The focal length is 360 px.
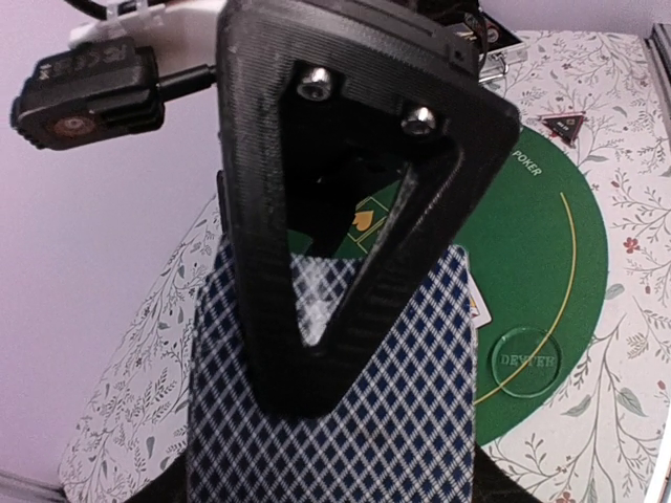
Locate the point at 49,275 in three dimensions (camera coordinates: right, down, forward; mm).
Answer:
(-424, 43, 420)

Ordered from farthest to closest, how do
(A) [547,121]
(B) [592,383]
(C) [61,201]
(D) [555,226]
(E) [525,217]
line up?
(C) [61,201]
(A) [547,121]
(E) [525,217]
(D) [555,226]
(B) [592,383]

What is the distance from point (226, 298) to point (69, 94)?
8.2 cm

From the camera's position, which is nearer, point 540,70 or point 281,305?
point 281,305

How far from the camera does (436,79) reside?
60 mm

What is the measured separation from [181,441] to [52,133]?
1.278 ft

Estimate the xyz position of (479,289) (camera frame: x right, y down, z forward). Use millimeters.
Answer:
(138, 40, 313)

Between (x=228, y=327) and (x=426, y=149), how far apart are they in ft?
0.172

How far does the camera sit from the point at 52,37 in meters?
0.350

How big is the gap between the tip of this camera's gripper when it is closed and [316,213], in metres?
0.094

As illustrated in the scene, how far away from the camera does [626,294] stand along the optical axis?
0.241 meters

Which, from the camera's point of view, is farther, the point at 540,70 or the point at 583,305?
the point at 540,70

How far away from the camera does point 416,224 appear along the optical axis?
6.8 centimetres

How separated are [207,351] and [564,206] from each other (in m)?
0.370

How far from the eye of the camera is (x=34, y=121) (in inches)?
3.32

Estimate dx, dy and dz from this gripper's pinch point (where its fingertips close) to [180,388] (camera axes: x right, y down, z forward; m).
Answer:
(-0.196, 0.131, 0.316)

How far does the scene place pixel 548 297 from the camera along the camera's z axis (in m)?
0.277

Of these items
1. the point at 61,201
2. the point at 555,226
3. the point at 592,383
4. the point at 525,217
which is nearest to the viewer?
the point at 592,383

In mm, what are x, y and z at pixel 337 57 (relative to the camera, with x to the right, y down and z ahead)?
(1, -33, 56)

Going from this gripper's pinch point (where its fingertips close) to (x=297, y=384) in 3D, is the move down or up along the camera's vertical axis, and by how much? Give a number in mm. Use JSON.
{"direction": "up", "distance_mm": 26}

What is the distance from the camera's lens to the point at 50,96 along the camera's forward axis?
0.257 ft

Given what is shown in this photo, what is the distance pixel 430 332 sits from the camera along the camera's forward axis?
69mm

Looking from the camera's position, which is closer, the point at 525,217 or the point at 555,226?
the point at 555,226

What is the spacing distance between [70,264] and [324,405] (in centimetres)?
55.4

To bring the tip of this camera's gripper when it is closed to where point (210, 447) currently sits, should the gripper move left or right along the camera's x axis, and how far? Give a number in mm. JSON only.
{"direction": "left", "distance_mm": 22}

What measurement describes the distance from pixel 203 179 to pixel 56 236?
0.935 feet

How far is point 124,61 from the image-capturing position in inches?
3.28
